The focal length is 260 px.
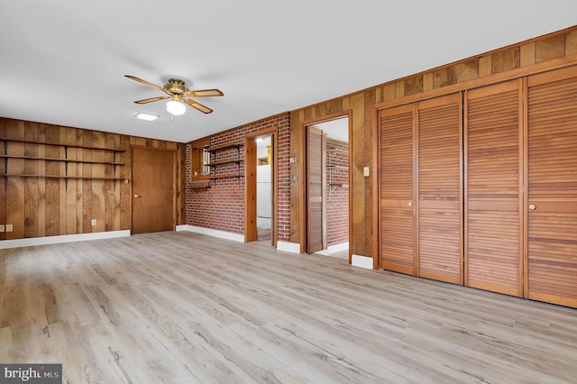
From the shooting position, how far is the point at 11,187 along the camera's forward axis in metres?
4.87

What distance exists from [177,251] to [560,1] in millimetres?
5283

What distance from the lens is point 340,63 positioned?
2.88m

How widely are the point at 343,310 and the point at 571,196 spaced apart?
84.8 inches

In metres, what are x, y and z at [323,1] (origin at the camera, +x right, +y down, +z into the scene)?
(0.26, -1.41, 1.95)

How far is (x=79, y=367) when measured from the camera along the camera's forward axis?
4.87ft

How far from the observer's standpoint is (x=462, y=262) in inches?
109

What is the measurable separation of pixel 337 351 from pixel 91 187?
20.7 ft

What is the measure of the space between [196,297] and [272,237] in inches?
99.1

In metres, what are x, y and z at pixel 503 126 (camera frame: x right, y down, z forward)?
(2.08, -0.63, 2.56)

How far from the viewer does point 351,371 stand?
145cm

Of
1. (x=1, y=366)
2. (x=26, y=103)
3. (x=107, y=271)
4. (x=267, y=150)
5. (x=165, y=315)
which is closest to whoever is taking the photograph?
(x=1, y=366)

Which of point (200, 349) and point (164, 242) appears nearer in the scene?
point (200, 349)

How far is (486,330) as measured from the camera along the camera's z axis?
6.19 feet

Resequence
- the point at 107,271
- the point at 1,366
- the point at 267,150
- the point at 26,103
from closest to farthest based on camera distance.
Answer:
the point at 1,366
the point at 107,271
the point at 26,103
the point at 267,150

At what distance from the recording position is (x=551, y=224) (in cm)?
232

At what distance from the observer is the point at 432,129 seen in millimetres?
3012

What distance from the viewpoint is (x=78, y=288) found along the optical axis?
2.73m

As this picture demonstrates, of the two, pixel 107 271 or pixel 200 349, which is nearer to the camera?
pixel 200 349

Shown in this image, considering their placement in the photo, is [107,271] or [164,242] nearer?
[107,271]

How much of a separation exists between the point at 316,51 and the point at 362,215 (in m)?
2.10

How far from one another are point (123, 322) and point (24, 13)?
97.6 inches

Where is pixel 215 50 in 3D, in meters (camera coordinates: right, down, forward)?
(-0.72, -1.39, 2.60)
